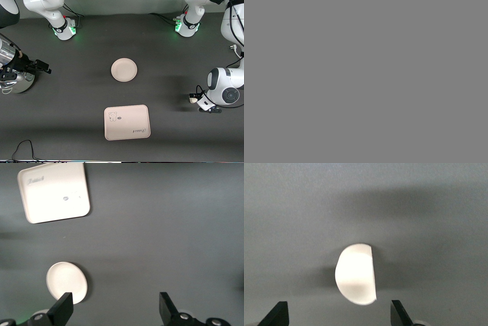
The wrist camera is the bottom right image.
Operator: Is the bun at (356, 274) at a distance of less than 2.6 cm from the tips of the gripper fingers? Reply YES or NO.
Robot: NO
